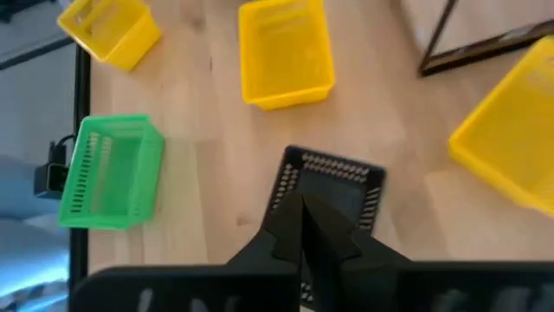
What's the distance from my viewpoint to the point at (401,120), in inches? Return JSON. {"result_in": 13.8}
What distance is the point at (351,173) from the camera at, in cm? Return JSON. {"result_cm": 33.7}
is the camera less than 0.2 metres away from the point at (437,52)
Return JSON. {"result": false}
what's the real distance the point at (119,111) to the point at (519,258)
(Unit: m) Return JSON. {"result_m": 0.579}
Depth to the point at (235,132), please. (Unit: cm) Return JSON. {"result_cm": 40.7}
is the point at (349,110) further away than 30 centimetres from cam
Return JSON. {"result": true}
